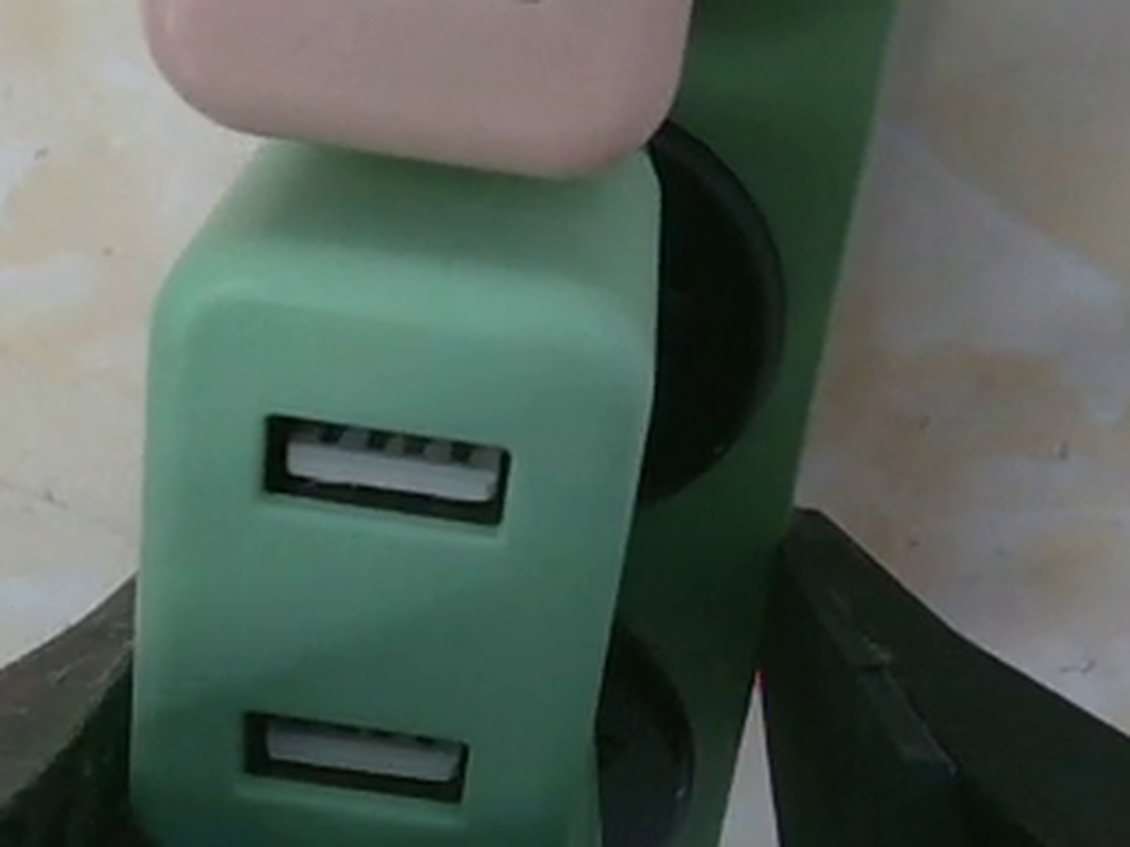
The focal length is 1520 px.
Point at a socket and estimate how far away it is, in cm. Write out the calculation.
Position in the image: (400, 330)
Endpoints: (145, 517), (624, 539)
Size in pixels = √((624 - 145)² + (539 - 517)²) = 480 px
Actual size ≈ 2.5 cm
Depth = focal length × actual size / size in pixels = 1520 × 2.5 / 480 = 7.9 cm
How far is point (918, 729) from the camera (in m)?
0.088
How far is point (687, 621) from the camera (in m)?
0.129
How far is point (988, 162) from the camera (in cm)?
14.8
